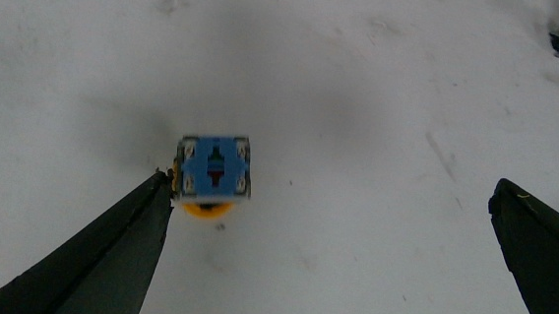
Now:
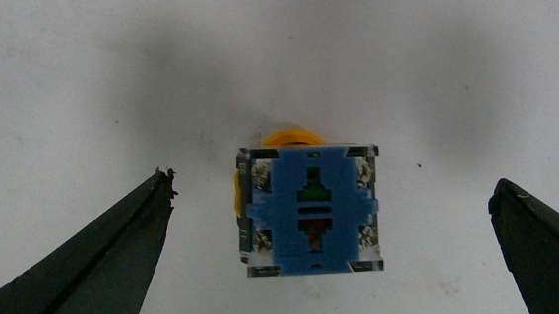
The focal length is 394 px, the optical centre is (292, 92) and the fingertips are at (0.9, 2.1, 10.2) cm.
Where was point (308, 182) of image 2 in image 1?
[213, 153]
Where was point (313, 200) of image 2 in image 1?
[215, 162]
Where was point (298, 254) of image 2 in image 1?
[206, 187]
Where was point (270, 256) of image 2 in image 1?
[192, 188]
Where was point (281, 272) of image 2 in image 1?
[197, 195]
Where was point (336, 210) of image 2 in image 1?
[226, 166]
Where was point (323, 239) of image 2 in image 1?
[219, 181]
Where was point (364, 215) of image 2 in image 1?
[241, 170]
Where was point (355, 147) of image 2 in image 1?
[237, 137]
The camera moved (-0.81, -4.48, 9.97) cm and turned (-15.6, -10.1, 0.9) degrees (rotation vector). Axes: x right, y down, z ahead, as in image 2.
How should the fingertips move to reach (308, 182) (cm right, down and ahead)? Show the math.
Same point in image 1: (213, 153)
Lens distortion: small
Without the rotation = (213, 153) rotated by (15.6, 10.1, -0.9) degrees = (284, 45)
Disparity in y = 45 - 182 = -137 px
Pixels from centre = 45 - 92 = -47 px
Depth = (focal length * move down - pixels from centre * move ahead) / disparity = (394 * (-4.48) - (-47) * 9.97) / (-137) = (-1765.12 - (-468.59)) / (-137) = -1296.53 / (-137) = 9.5 cm
Right of the camera = (x - centre x) * depth / focal length = (308 - 292) * 9.5 / 394 = 0.4 cm
Down from the camera = (y - centre y) * depth / focal length = (182 - 92) * 9.5 / 394 = 2.2 cm
From the fingertips = (right, down, depth) - fingertips = (0.4, 2.2, 9.5) - (0.9, 2.1, 10.2) = (-0.5, 0.1, -0.7) cm
Between the fingers? yes
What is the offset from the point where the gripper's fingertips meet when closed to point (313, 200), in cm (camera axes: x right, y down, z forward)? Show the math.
Same point in image 1: (215, 162)
Lens distortion: small
Without the rotation = (215, 162) rotated by (15.6, 10.1, -0.9) degrees = (287, 54)
Disparity in y = 54 - 200 = -146 px
Pixels from centre = 54 - 92 = -38 px
Depth = (focal length * move down - pixels from centre * move ahead) / disparity = (394 * (-4.48) - (-38) * 9.97) / (-146) = (-1765.12 - (-378.86)) / (-146) = -1386.26 / (-146) = 9.5 cm
Right of the camera = (x - centre x) * depth / focal length = (313 - 292) * 9.5 / 394 = 0.5 cm
Down from the camera = (y - centre y) * depth / focal length = (200 - 92) * 9.5 / 394 = 2.6 cm
From the fingertips = (right, down, depth) - fingertips = (0.5, 2.6, 9.5) - (0.9, 2.1, 10.2) = (-0.4, 0.5, -0.7) cm
Between the fingers? yes
